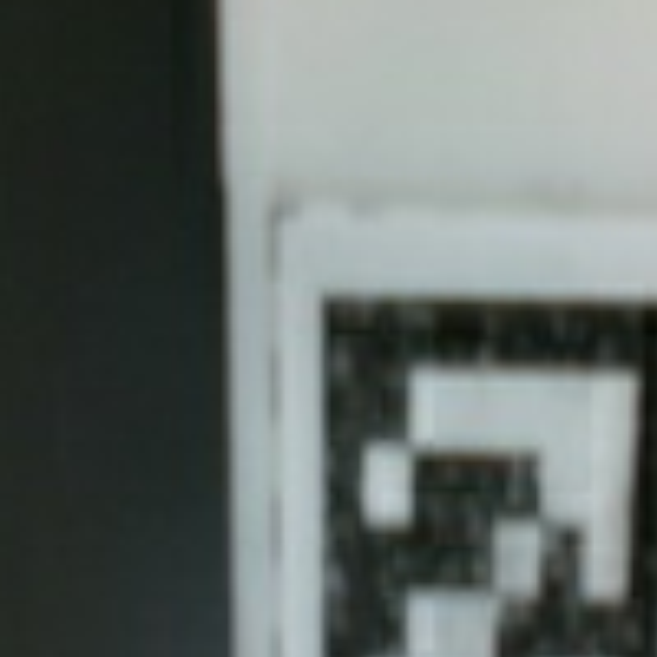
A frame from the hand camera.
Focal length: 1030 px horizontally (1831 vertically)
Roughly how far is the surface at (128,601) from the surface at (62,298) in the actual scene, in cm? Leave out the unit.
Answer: 2.4
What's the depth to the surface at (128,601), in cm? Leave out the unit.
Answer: 13.8
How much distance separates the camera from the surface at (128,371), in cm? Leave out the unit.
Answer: 13.3
